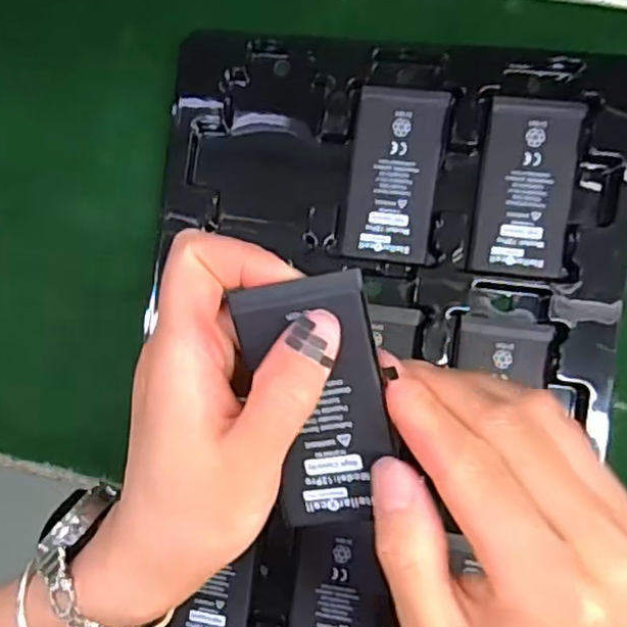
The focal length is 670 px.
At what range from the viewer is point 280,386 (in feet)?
0.685

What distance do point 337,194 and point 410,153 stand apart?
0.040 meters

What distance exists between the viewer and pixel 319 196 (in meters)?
0.356

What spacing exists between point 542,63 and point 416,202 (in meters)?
0.086

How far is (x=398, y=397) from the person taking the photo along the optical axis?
220mm

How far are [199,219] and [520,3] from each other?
0.192 meters

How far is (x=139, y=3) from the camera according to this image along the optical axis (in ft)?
1.160

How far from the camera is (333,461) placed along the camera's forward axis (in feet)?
0.757

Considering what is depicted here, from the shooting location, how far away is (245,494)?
21.9cm

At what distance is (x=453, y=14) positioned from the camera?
14.47 inches

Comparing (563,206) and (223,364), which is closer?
(223,364)

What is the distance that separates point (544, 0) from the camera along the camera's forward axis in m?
0.369

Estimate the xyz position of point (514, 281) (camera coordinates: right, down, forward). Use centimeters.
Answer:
(9.5, -1.5, 35.6)

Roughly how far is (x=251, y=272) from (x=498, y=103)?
19.5cm

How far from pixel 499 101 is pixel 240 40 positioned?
133 mm

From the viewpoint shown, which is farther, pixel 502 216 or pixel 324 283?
pixel 502 216

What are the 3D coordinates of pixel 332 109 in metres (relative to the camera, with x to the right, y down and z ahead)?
(0.007, -0.104, 0.357)

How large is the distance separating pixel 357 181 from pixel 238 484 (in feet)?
0.627

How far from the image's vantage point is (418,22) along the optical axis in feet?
1.204

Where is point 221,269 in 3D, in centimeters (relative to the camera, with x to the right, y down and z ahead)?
(-3.1, -1.4, 21.9)

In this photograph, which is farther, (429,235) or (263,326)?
(429,235)
